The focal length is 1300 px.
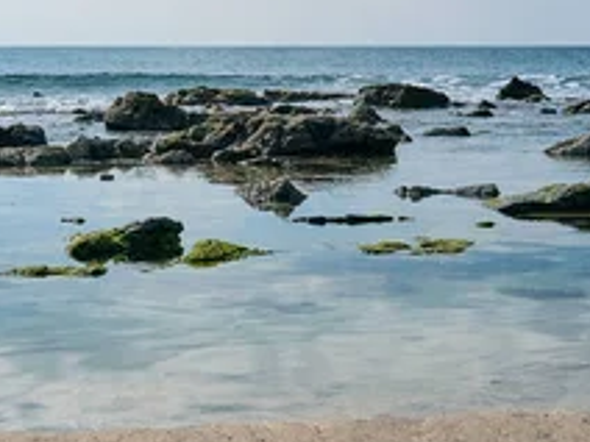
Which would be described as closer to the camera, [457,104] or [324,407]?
[324,407]

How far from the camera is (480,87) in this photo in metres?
70.5

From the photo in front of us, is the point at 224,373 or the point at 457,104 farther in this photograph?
the point at 457,104

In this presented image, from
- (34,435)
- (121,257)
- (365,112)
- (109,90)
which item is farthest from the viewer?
(109,90)

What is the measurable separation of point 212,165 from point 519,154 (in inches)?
294

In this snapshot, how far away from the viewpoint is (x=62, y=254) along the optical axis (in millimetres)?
15434

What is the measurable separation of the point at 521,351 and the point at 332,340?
60.0 inches

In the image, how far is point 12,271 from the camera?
46.6 feet

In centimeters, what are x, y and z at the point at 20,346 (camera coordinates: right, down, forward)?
(-228, 104, 1077)

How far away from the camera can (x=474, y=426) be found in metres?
8.60

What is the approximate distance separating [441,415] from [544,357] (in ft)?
6.52

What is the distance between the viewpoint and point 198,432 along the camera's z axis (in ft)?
27.6

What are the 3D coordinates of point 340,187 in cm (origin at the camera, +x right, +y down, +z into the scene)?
(79, -60, 2312)

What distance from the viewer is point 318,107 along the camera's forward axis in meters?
51.5

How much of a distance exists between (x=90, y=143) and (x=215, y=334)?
18.1 meters

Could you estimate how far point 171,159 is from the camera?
28352 mm

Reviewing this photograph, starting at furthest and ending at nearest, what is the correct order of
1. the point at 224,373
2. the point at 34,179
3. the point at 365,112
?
the point at 365,112 > the point at 34,179 > the point at 224,373

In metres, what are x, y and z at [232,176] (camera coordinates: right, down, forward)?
(-1.23, -0.87, 25.48)

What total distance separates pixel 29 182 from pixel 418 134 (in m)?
15.8

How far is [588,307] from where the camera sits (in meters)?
12.6

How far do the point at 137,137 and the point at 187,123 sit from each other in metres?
5.45

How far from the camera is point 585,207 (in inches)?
744

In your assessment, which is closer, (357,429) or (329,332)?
(357,429)
